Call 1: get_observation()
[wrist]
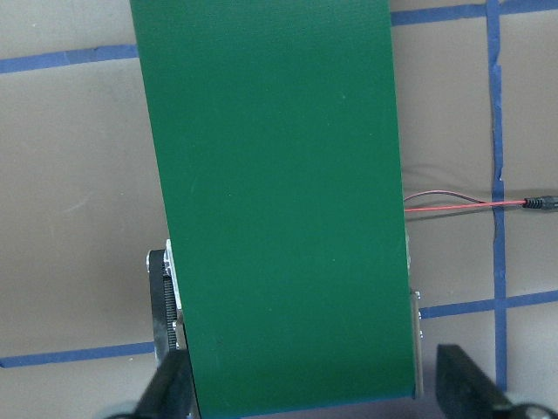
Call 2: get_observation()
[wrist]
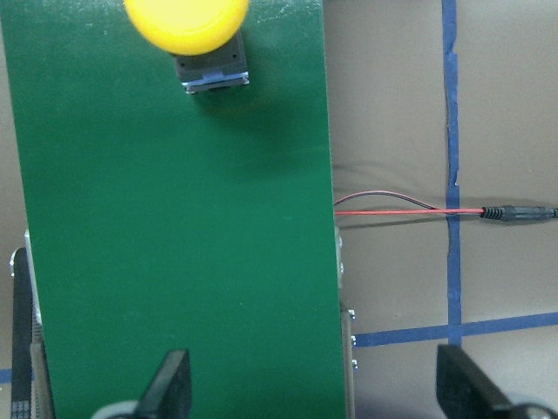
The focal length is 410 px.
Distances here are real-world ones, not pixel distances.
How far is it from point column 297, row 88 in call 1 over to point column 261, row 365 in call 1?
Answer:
Roughly 18.3 cm.
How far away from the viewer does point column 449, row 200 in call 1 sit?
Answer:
The camera is 33.0 cm from point column 449, row 200 in call 1.
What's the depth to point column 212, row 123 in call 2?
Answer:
About 19.7 cm from the camera.
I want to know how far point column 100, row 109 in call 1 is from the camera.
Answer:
31.2 cm, roughly.
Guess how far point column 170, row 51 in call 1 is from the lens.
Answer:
Depth: 23.8 cm.
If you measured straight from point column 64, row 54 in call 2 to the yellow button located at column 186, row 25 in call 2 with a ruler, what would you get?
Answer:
Approximately 9.5 cm.
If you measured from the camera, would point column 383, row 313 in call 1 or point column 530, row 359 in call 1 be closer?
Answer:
Going with point column 383, row 313 in call 1.
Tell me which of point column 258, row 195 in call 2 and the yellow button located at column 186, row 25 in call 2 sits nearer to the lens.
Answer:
The yellow button located at column 186, row 25 in call 2 is the nearer one.
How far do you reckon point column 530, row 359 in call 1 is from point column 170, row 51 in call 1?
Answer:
Roughly 38.2 cm in a straight line.
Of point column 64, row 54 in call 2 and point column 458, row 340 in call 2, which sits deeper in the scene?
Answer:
Point column 458, row 340 in call 2 sits farther back.
